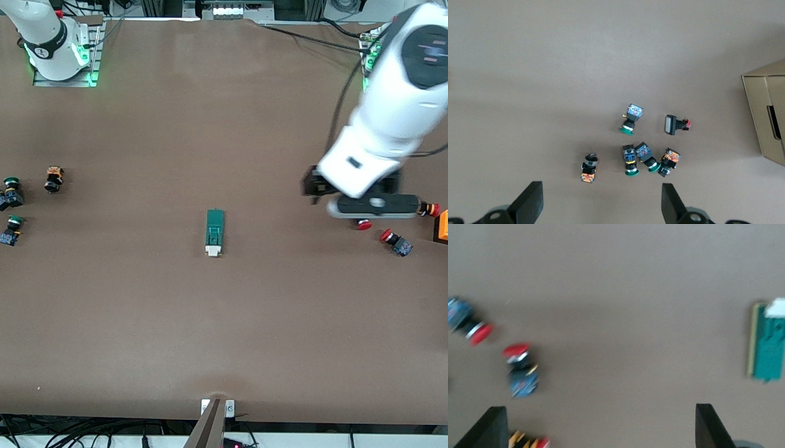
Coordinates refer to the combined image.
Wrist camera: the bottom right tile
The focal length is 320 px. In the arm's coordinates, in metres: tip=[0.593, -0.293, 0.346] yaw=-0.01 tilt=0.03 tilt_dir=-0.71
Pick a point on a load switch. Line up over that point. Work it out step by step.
Load switch: at (770, 339)
Where the gripper would land: (612, 307)
Error right in the picture ≈ 0.241 m
Error up in the picture ≈ -0.049 m
Picture right, in the arm's axes = (cos(yaw), sin(yaw)) = (cos(-0.01), sin(-0.01)) = (1.000, -0.010)
Picture up, in the arm's axes = (-sin(yaw), cos(yaw)) = (0.010, 1.000)
Move = error right × picture right + error up × picture up = 0.241 × (1.000, -0.010) + (-0.049) × (0.010, 1.000) = (0.241, -0.051) m
Goal = tip + move = (0.593, -0.293) + (0.241, -0.051) = (0.834, -0.344) m
Distance to move = √(0.241² + (-0.051)²) = 0.246 m
Already lined up (within 0.02 m)? 0.246 ≥ 0.02, so no
